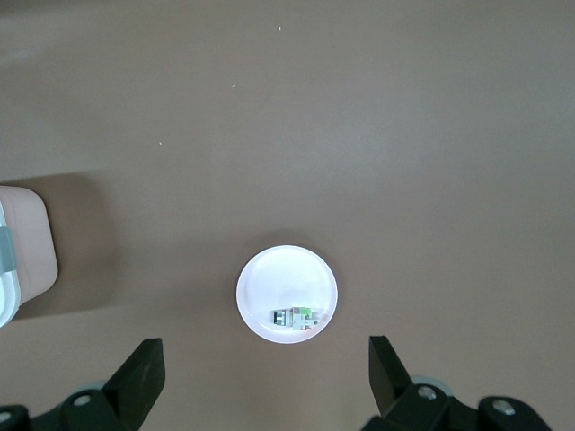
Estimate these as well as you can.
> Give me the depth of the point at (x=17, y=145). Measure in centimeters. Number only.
62.8
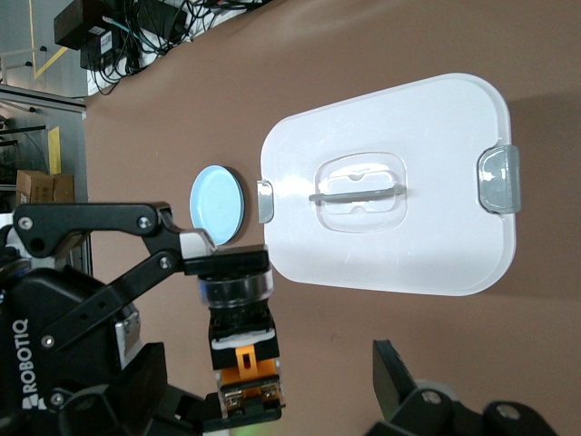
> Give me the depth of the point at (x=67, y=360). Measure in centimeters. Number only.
16.7
